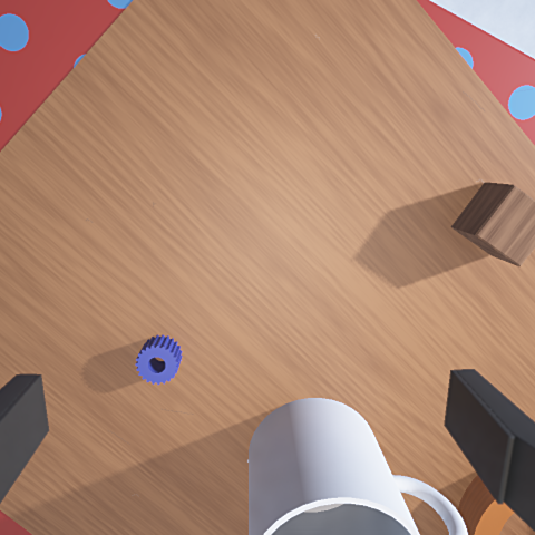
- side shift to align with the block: right by 0.14 meters
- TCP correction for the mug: right by 0.04 meters, down by 0.10 meters
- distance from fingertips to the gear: 0.19 meters
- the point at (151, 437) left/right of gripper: left
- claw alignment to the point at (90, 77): left by 0.09 meters, up by 0.10 meters
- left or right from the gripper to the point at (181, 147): left
